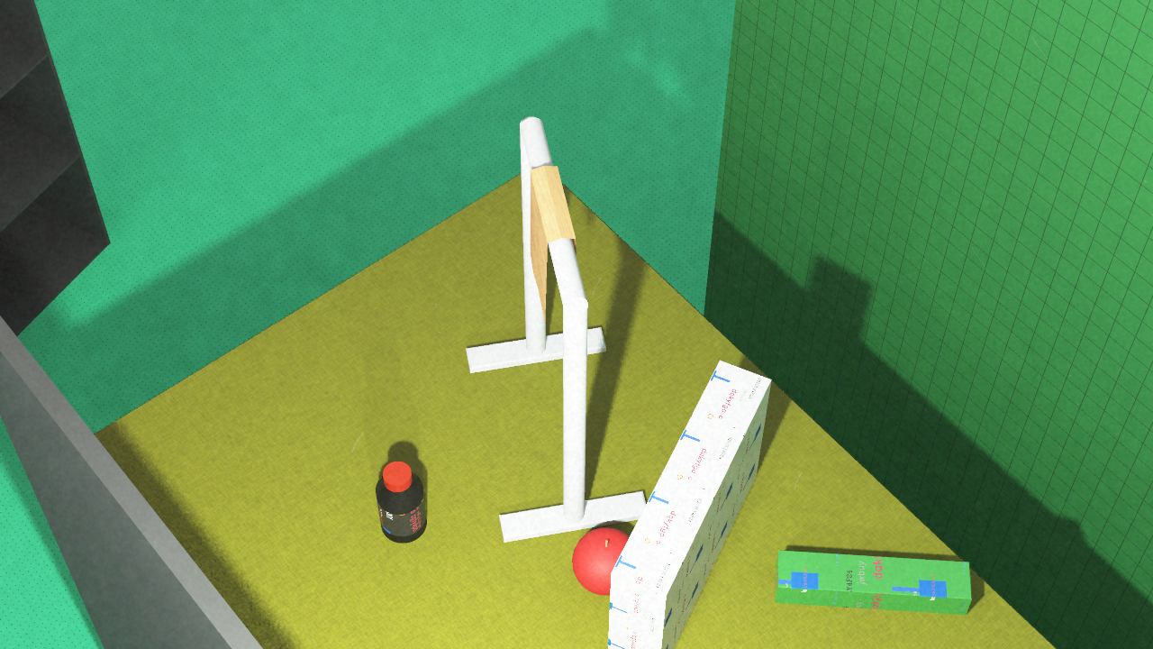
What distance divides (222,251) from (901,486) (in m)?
1.20

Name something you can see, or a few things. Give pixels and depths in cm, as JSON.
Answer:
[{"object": "bottle", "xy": [401, 503], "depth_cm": 195.7}]

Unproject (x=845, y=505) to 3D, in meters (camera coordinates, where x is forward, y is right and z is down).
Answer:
(2.049, 0.296, 0.199)

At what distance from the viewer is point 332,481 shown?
2.06 metres

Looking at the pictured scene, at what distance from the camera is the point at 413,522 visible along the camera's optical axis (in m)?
1.99

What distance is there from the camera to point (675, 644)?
194.0 centimetres

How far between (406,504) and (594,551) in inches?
8.04

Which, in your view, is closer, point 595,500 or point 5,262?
point 595,500

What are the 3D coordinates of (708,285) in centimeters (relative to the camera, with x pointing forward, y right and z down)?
(290.8, 20.6, -6.1)

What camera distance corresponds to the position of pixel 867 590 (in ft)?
6.38

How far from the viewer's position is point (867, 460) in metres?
2.79

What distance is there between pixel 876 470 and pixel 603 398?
0.79 meters

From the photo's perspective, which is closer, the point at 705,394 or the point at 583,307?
the point at 583,307

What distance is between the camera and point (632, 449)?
209.0 centimetres

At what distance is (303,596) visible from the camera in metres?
1.98

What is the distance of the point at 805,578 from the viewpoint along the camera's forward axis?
1.95m

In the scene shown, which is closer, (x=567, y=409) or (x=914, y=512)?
(x=567, y=409)

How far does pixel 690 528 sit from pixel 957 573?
0.33 m
